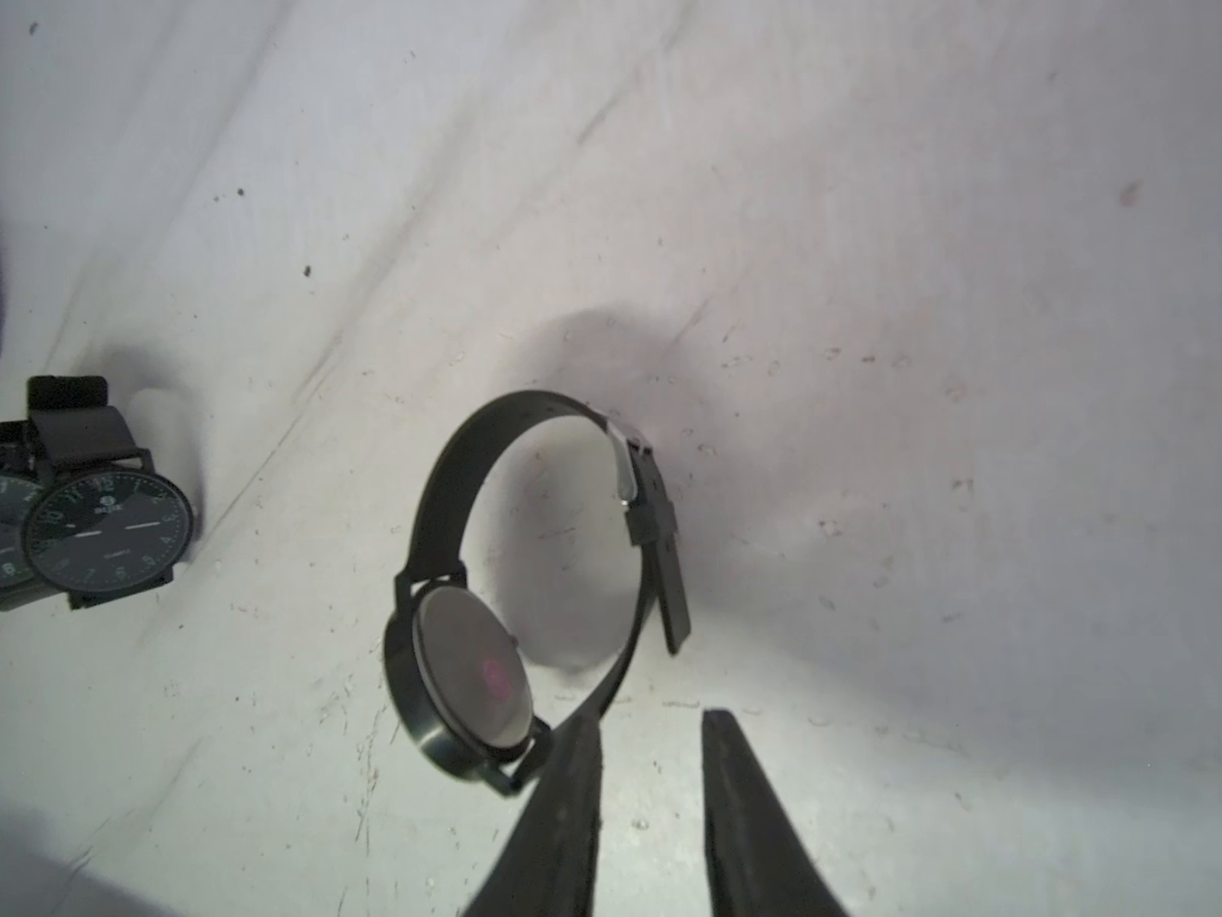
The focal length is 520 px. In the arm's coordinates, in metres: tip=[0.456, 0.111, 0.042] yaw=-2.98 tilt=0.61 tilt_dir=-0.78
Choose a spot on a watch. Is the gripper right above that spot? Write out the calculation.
Watch: pixel (108, 523)
Spot straight below the gripper: (690, 686)
Gap right in the picture ~ -0.191 m
Gap up in the picture ~ 0.027 m
Picture right, in the arm's axes = (cos(yaw), sin(yaw)) = (cos(-2.98), sin(-2.98)) = (-0.987, -0.161)
Picture up, in the arm's axes = (-sin(yaw), cos(yaw)) = (0.161, -0.987)
Move = gap right * picture right + gap up * picture up = -0.191 * (-0.987, -0.161) + 0.027 * (0.161, -0.987) = (0.193, 0.004) m
Goal = tip + move = (0.456, 0.111) + (0.193, 0.004) = (0.649, 0.115) m
Length of the move = sqrt(0.193**2 + 0.004**2) = 0.193 m
Lined up (within 0.02 m)? 0.193 >= 0.02, so no
